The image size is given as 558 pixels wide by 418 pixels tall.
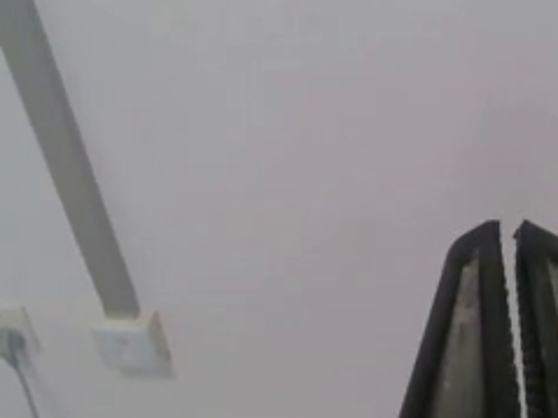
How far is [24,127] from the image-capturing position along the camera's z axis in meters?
0.78

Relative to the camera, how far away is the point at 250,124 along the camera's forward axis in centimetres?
73.0

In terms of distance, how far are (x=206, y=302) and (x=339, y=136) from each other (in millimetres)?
260

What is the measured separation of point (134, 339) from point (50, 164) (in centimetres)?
22.1

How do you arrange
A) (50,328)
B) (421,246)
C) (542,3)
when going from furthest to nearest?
(50,328)
(421,246)
(542,3)

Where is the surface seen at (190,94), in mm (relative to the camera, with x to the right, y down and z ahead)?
(-75, -101, 725)

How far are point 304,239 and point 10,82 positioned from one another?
0.30 meters

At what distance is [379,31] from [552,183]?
0.22 meters

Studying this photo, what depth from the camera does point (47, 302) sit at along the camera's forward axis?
2.969ft

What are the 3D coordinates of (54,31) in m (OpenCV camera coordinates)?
(-0.184, -0.149, 0.717)

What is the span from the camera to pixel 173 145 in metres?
0.76

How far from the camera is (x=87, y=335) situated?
36.38 inches

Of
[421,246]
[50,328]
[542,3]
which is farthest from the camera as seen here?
[50,328]

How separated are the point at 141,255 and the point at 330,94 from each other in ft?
0.92

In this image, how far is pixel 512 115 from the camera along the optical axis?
67.4 cm

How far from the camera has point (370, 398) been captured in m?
0.92

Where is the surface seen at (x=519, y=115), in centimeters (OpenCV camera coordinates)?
(21.7, -8.6, 67.2)

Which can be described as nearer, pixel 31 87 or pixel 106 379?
pixel 31 87

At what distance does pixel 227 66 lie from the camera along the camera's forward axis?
2.304 feet

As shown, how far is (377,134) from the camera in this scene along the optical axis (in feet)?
2.33

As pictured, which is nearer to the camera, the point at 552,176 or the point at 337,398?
the point at 552,176

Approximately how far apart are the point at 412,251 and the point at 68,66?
0.36m

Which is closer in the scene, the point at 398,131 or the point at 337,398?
the point at 398,131
